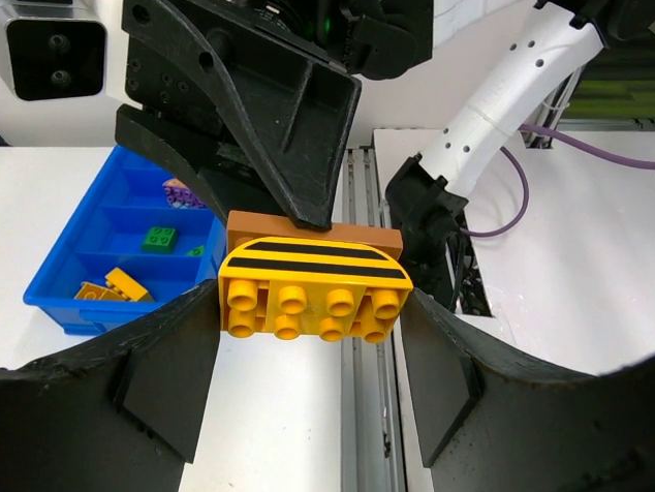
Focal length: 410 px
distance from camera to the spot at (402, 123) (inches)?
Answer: 29.5 in.
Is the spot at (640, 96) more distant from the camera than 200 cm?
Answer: Yes.
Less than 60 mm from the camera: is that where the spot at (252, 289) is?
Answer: No.
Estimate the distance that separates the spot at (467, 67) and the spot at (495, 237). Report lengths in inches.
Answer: 11.4 in.
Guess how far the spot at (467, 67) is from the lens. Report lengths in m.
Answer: 0.668 m.
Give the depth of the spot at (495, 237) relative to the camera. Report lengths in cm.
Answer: 60.6 cm.
